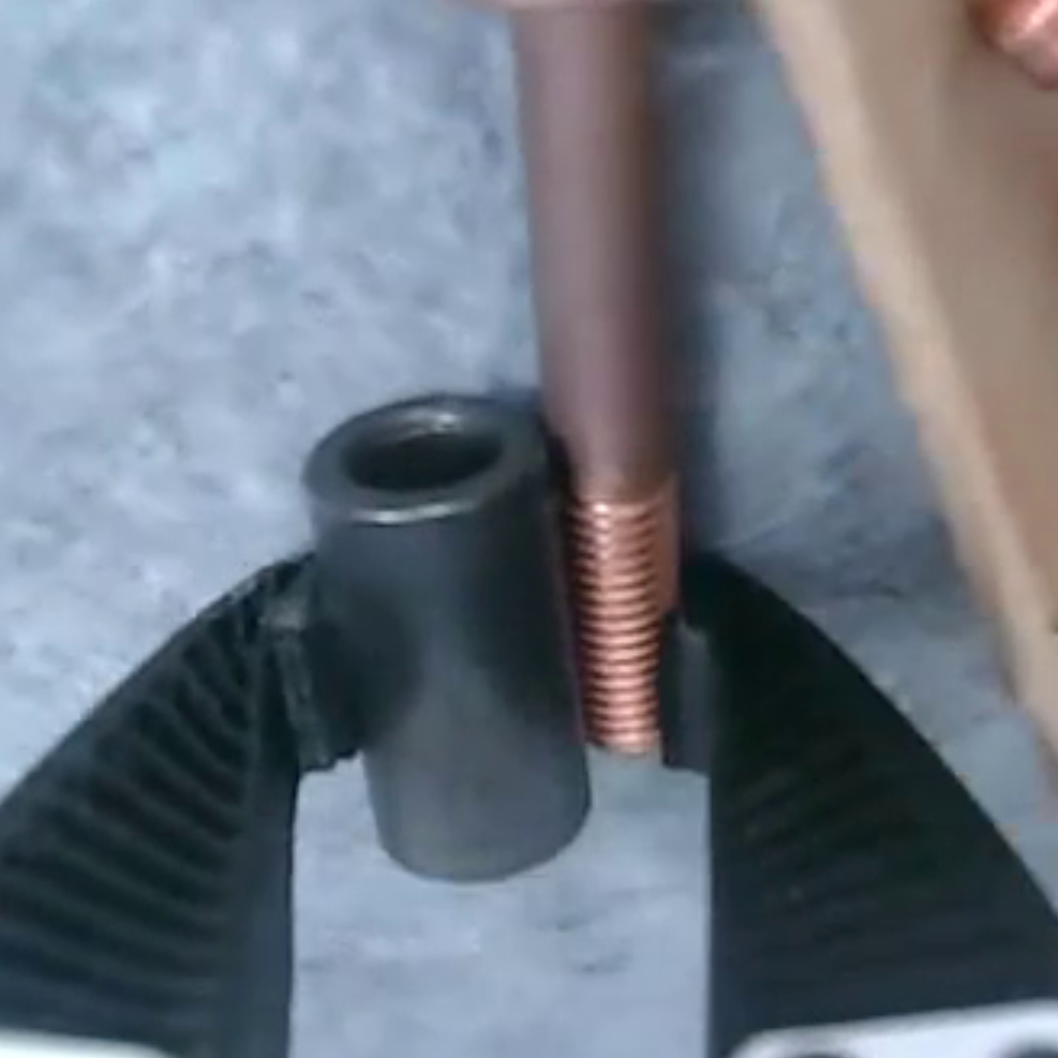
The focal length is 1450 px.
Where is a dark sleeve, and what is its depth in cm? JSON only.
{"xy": [442, 635], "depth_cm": 10.5}
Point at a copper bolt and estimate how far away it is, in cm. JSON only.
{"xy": [574, 200], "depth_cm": 10.0}
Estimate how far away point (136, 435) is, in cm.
11.5
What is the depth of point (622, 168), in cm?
9.9
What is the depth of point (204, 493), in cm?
11.7
